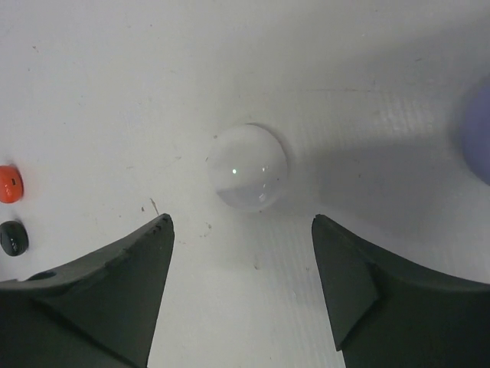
> If the hand keeps moving straight where it points, how far until the fingertips are level with the black puck at (14, 241)?
10.9 cm
> Please report the left/right offset of the black puck at (14, 241) from the gripper.
Left: 30.4 cm
